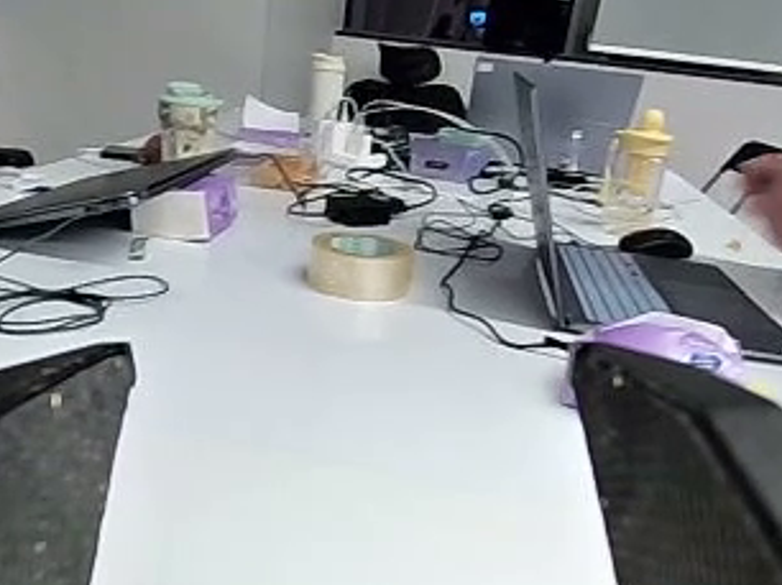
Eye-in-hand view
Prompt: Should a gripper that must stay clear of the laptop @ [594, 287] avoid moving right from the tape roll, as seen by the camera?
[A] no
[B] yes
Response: [B]

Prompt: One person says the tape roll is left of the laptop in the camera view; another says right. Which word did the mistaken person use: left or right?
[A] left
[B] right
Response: [B]

